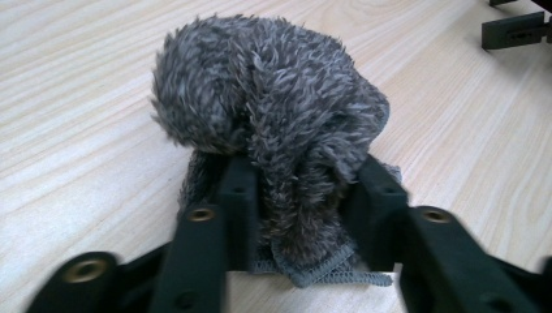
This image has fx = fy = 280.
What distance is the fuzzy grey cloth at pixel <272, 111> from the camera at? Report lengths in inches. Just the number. 3.1
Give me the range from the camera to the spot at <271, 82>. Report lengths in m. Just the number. 0.079
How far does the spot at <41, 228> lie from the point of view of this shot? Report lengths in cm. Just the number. 11.9
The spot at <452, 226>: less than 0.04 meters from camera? no
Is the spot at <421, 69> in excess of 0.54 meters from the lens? no
